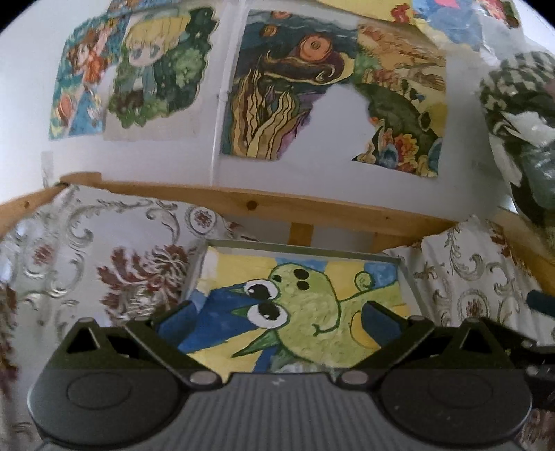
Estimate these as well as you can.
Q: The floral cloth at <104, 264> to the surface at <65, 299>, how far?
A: approx. 7.6 centimetres
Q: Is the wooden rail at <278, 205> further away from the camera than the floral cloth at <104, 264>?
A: yes
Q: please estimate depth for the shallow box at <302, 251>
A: approx. 42.0 centimetres
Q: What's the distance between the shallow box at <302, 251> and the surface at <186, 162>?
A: approx. 32.4 centimetres
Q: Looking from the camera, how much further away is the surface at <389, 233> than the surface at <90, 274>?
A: approx. 25.7 centimetres
